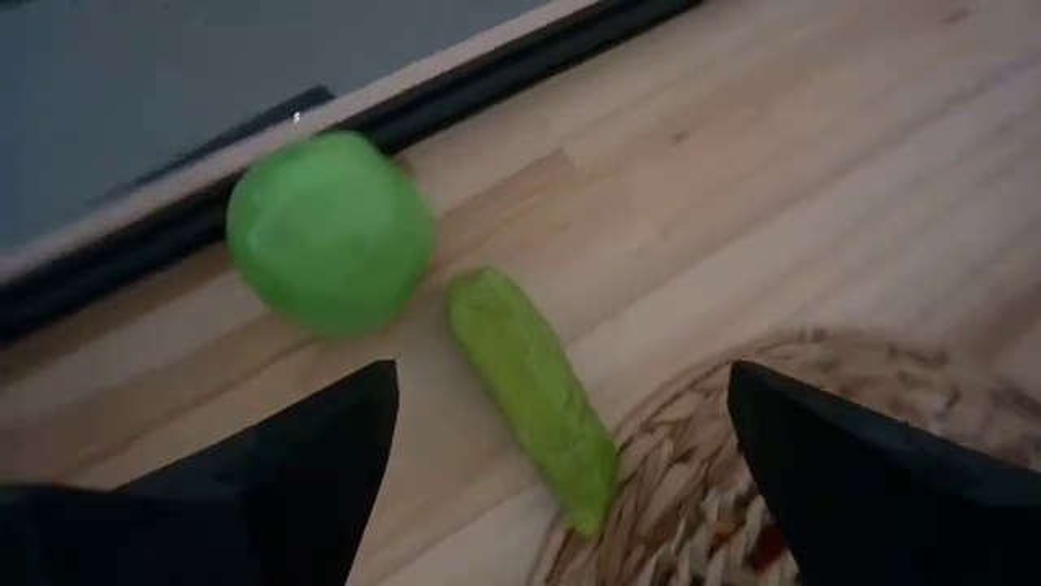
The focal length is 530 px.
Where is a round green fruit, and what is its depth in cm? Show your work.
Location: (331, 222)
Endpoints: (259, 162), (403, 306)
Size in the image = √((403 − 259)² + (306 − 162)²) = 204 px
Actual size ≈ 7.8 cm
Distance = focal length × actual size ÷ size in the image = 530 × 7.8 ÷ 204 = 20.3 cm
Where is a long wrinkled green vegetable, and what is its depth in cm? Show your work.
Location: (500, 327)
Endpoints: (466, 274), (609, 505)
Size in the image = √((609 − 466)² + (505 − 274)²) = 272 px
Actual size ≈ 12.1 cm
Distance = focal length × actual size ÷ size in the image = 530 × 12.1 ÷ 272 = 23.6 cm
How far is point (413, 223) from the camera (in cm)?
21.1
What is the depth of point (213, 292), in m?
0.251
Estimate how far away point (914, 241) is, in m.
0.314
